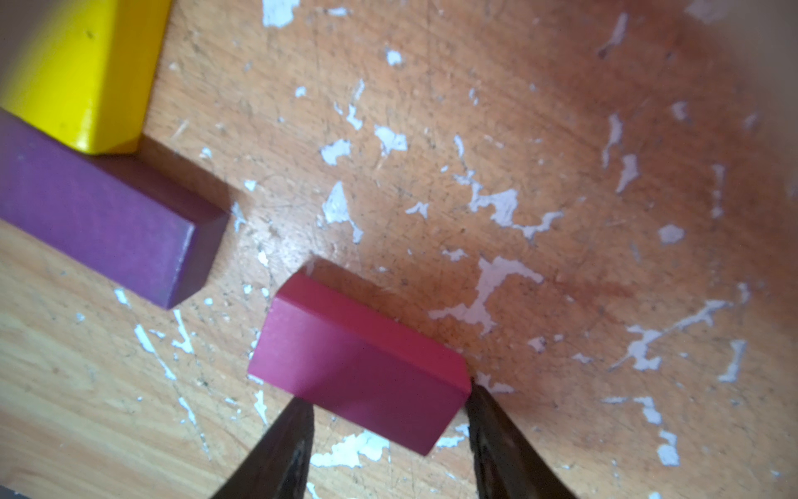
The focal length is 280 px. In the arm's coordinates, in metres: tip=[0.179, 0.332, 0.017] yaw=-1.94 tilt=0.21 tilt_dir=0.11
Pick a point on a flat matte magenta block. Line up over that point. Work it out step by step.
Flat matte magenta block: at (358, 358)
Where the gripper would land: (393, 405)
Gap right in the picture ≈ -0.009 m
Gap up in the picture ≈ 0.024 m
Picture right, in the arm's axes = (cos(yaw), sin(yaw)) = (cos(-1.94), sin(-1.94)) = (-0.361, -0.933)
Picture up, in the arm's axes = (-sin(yaw), cos(yaw)) = (0.933, -0.361)
Move = gap right × picture right + gap up × picture up = -0.009 × (-0.361, -0.933) + 0.024 × (0.933, -0.361) = (0.026, 0.000) m
New position = tip + move = (0.179, 0.332) + (0.026, 0.000) = (0.205, 0.332) m
Length of the move = √(0.026² + 0.000²) = 0.026 m
Lined up before moving (within 0.02 m)? 0.026 ≥ 0.02, so no
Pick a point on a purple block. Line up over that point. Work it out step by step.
Purple block: at (99, 216)
Where the gripper would land: (393, 405)
Gap right in the picture ≈ -0.078 m
Gap up in the picture ≈ 0.061 m
Picture right, in the arm's axes = (cos(yaw), sin(yaw)) = (cos(-1.94), sin(-1.94)) = (-0.361, -0.933)
Picture up, in the arm's axes = (-sin(yaw), cos(yaw)) = (0.933, -0.361)
Move = gap right × picture right + gap up × picture up = -0.078 × (-0.361, -0.933) + 0.061 × (0.933, -0.361) = (0.085, 0.051) m
New position = tip + move = (0.179, 0.332) + (0.085, 0.051) = (0.264, 0.383) m
Length of the move = √(0.085² + 0.051²) = 0.099 m
Lined up before moving (within 0.02 m)? 0.099 ≥ 0.02, so no
